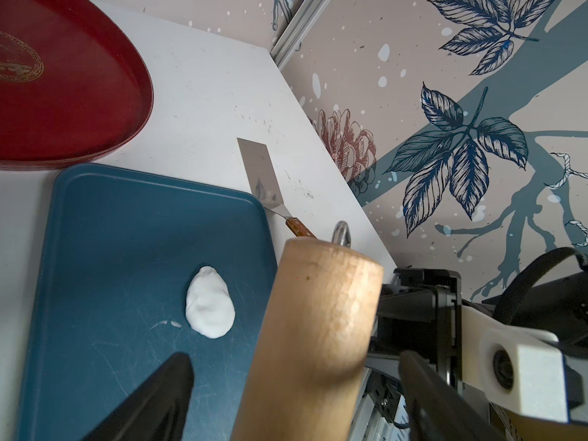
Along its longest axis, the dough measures 0.077 m.
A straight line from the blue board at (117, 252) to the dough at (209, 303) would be 0.114 m long.
